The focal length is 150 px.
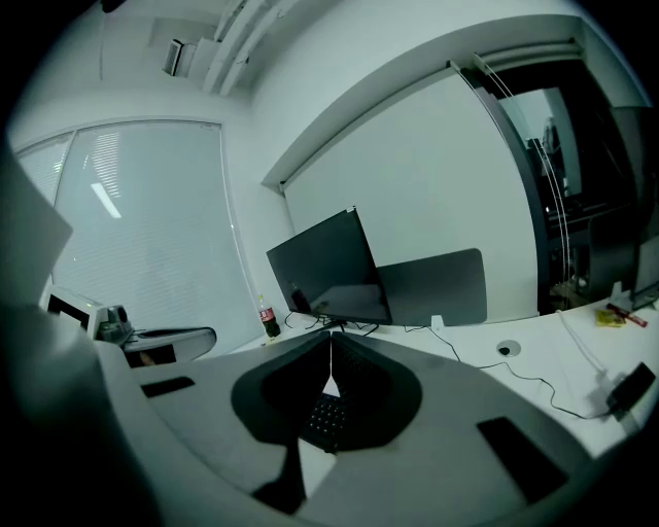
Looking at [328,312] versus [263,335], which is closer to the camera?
[328,312]

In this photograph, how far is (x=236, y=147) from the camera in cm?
98.6

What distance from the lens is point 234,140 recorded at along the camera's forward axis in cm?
97.5

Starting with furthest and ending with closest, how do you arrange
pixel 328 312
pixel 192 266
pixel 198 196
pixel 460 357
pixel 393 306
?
pixel 198 196, pixel 192 266, pixel 328 312, pixel 393 306, pixel 460 357

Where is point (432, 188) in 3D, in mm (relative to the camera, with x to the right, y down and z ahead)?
(409, -282, 531)

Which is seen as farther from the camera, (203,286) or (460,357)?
(203,286)

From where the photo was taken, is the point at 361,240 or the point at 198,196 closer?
the point at 361,240

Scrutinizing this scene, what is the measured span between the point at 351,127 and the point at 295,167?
495mm

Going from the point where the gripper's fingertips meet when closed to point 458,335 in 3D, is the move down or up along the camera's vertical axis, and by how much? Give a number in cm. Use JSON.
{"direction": "down", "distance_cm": 18.2}

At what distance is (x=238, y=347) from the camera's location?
0.79 metres

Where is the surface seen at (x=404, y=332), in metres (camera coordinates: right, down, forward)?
(0.267, 0.270, 0.509)

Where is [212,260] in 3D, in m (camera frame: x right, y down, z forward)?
(-0.713, 0.011, 0.811)

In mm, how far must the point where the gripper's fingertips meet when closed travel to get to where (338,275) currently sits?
413

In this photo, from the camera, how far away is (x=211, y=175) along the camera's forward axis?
866 mm

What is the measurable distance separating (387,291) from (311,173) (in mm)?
854

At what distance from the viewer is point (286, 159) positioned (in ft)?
2.96

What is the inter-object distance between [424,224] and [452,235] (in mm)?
120

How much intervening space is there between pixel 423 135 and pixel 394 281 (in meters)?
0.61

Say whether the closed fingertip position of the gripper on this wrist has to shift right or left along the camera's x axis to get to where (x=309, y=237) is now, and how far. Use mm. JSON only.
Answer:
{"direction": "left", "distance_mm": 70}

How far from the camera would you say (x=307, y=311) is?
739 millimetres

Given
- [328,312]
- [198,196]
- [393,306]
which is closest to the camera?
[393,306]

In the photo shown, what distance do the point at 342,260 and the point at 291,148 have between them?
2.643 feet

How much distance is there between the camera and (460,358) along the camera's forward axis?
29.1 cm

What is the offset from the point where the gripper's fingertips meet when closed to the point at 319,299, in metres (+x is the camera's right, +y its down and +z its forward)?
(-0.040, 0.113, 0.530)

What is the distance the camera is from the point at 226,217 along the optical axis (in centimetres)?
91.4

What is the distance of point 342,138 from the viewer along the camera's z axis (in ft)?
2.42

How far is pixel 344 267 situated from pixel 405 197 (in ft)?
1.39
